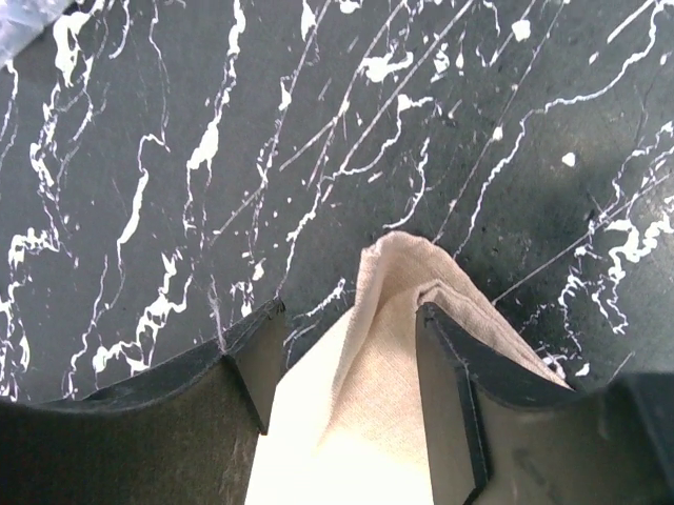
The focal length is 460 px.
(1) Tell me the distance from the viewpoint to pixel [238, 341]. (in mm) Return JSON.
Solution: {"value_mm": 106}
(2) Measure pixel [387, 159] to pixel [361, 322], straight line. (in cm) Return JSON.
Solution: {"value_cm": 6.7}
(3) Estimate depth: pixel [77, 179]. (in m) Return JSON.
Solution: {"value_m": 0.292}
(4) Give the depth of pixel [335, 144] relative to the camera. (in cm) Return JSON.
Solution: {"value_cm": 19.8}
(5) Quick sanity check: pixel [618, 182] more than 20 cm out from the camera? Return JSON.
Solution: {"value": false}
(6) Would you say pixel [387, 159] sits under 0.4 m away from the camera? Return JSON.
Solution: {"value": true}
